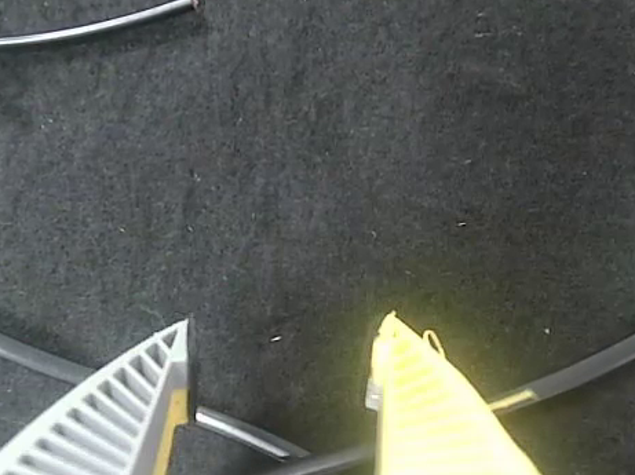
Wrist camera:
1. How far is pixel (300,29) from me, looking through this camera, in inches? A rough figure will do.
6in
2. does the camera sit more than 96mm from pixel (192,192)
yep
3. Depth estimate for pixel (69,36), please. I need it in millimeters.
154mm
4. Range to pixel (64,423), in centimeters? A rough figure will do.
9cm
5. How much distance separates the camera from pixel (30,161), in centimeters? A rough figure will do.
15cm
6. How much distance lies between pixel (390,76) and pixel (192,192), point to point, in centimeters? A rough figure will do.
6cm
